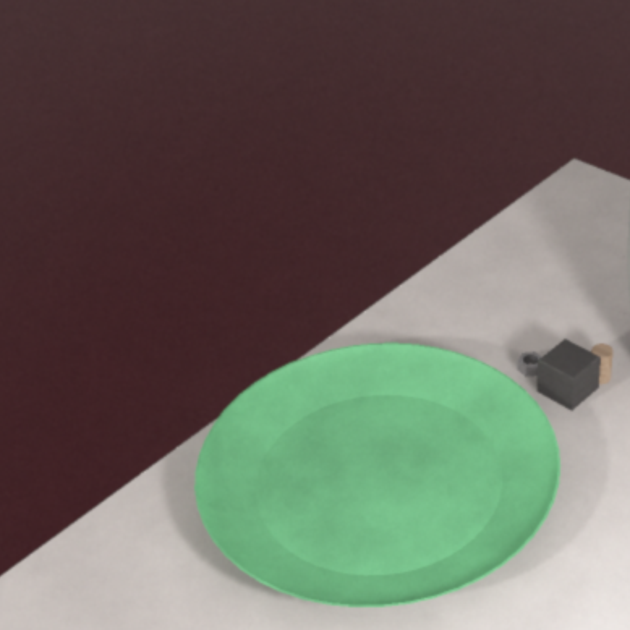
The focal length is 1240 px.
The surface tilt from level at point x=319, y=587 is 23 deg.
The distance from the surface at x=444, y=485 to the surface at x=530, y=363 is 6.2 inches.
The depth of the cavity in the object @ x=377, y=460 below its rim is 0.8 inches.
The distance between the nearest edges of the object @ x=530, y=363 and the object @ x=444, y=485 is 1.2 inches.
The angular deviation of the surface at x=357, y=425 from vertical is 90 deg.
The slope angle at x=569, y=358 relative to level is 0 deg.
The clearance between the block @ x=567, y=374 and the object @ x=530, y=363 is 0.5 inches.
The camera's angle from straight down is 52 deg.
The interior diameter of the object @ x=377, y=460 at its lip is 10.6 inches.
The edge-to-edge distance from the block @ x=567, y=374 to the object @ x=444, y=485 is 0.8 inches.
